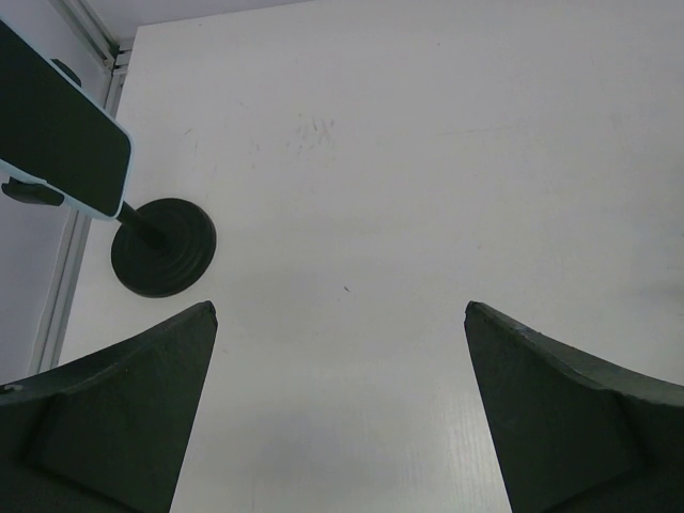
1. What's the camera's distance to the phone? Give it in inches.
10.5 inches
2. Is it a move to the right to line the TCP up with the phone? Write 1 for yes and 0 for no.
0
